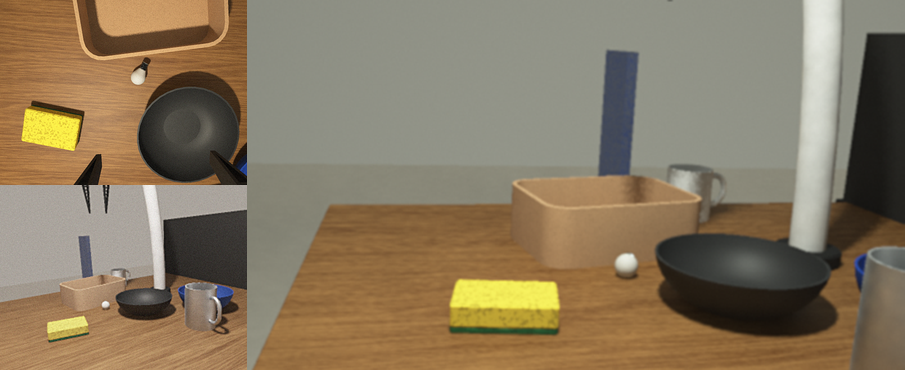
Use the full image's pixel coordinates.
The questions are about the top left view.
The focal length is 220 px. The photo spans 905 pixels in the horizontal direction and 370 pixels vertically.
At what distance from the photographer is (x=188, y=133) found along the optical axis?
45.1 centimetres

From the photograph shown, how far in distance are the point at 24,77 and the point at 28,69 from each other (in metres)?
0.018

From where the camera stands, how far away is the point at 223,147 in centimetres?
42.4

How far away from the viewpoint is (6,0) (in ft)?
1.361

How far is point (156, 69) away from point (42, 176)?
33.2cm

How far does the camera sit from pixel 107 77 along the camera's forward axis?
437 mm

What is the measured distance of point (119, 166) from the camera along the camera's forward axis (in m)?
0.477

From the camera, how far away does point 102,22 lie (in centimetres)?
41.3

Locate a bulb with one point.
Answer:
[139,74]

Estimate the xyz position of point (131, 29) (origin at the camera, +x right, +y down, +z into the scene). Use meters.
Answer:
(0.016, -0.116, 0.414)

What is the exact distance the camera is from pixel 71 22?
1.372 feet

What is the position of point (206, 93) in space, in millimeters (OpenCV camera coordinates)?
(152, 2, 398)

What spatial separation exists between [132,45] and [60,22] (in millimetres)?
139

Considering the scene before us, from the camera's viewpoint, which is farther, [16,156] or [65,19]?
[16,156]

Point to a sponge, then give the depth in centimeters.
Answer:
(51, 127), 43.2 centimeters

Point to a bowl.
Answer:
[187, 133]

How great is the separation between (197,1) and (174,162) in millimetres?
314

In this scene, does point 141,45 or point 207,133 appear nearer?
point 141,45

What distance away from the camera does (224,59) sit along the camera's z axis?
0.421 metres
